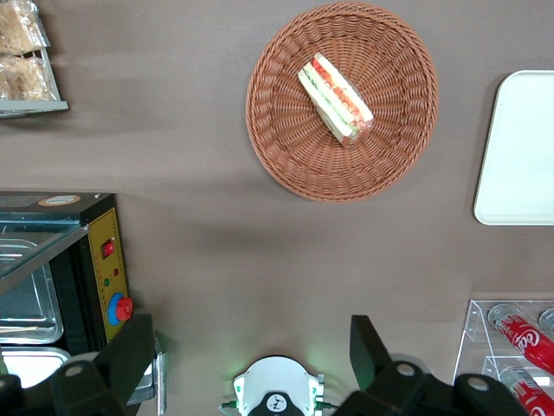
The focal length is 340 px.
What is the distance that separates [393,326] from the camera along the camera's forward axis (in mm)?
703

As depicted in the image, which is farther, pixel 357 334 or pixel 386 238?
pixel 386 238

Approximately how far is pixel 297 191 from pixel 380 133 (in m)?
0.171

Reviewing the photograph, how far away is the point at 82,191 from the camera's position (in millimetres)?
611

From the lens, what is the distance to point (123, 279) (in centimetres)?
64.6

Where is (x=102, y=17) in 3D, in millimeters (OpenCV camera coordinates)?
(-277, -304, 522)

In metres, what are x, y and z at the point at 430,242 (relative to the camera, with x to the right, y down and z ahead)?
(0.290, 0.057, 0.642)

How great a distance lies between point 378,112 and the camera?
1.809 feet

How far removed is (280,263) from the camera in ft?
2.158

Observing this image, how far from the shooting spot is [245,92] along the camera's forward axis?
55.6 centimetres

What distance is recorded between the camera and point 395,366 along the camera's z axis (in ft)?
0.349

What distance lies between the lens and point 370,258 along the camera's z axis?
0.653 metres

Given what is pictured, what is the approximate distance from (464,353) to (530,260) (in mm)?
241

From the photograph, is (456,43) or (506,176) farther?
(506,176)

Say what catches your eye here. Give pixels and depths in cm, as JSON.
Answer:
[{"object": "sandwich", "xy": [336, 98], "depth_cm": 46.7}, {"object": "round reddish-brown wicker basket", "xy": [286, 147], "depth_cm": 57.2}, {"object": "yellow panel", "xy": [109, 268], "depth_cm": 59.0}, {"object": "cream-white tray", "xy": [519, 147], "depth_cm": 58.3}]

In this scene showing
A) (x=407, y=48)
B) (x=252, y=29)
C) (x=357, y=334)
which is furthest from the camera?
(x=252, y=29)

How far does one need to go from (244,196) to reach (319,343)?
360 millimetres

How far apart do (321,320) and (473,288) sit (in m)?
0.312
